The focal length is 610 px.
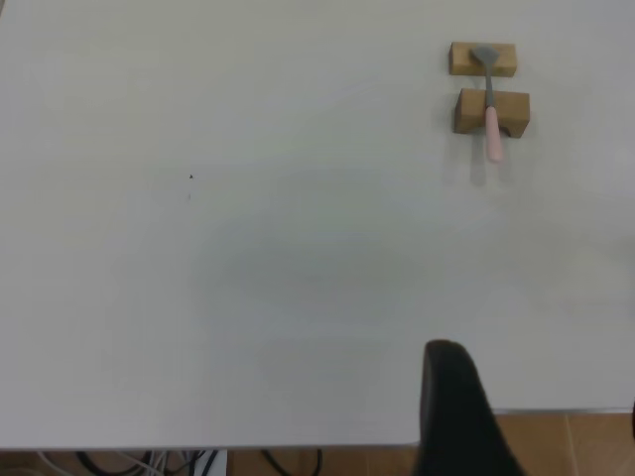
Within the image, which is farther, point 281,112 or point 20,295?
point 281,112

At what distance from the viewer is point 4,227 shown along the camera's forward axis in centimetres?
53.9

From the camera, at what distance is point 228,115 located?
23.23 inches

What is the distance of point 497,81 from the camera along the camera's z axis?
23.86 inches

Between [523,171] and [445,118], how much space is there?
0.089 m

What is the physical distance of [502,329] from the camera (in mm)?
492

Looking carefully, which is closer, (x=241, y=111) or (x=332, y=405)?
(x=332, y=405)

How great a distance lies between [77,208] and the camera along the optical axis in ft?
1.790

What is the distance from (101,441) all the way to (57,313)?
4.49 inches

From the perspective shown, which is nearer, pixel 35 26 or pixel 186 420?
pixel 186 420

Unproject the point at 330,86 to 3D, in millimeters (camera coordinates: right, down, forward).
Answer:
(7, -158, 604)

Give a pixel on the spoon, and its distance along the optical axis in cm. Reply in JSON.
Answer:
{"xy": [489, 113], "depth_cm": 54.3}

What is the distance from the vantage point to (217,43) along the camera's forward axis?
631mm

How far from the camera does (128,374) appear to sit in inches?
18.87

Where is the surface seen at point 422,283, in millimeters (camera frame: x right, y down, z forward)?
(82, 32, 510)

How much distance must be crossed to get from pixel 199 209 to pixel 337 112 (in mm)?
165

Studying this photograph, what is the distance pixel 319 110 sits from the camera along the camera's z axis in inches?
23.31

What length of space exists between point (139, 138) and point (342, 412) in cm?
31.9
